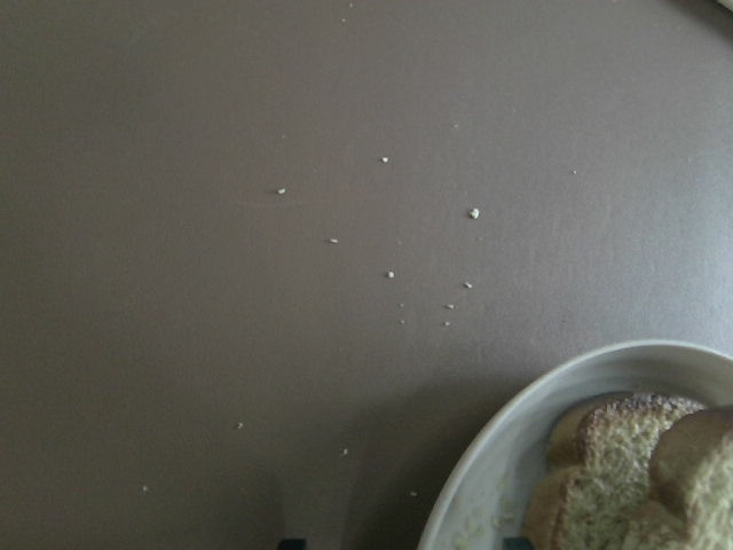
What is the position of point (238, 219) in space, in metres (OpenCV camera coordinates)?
(-0.043, -0.020, 0.178)

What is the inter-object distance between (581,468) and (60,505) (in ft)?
0.507

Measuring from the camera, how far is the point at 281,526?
0.162m

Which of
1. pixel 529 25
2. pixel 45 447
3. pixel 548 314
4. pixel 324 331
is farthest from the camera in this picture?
pixel 529 25

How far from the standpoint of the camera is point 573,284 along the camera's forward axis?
213 mm

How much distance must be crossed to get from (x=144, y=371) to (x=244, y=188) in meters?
0.067

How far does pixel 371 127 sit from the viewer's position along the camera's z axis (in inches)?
7.91

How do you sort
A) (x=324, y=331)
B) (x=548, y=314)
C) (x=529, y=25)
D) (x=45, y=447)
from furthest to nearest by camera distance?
(x=529, y=25)
(x=548, y=314)
(x=324, y=331)
(x=45, y=447)

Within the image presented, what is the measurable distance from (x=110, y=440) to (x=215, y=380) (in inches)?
1.30

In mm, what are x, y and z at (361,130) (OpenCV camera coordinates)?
(-2, -55, 199)

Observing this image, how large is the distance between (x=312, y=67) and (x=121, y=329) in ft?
0.377

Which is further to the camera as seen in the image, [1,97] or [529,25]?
[529,25]

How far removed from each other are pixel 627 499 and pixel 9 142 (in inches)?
8.75

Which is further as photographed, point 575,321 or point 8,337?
point 575,321

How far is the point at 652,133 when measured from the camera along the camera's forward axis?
24.5cm

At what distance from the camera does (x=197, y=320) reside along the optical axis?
0.167 metres

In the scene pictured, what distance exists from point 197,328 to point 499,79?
0.158 metres

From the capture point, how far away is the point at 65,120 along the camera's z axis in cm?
16.8

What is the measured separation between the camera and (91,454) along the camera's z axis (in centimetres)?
15.1

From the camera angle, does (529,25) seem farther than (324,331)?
Yes

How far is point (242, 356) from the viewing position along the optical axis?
0.555 ft

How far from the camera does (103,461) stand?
152 mm

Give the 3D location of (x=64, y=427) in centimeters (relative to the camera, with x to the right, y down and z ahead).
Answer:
(-8.6, 4.2, 15.0)
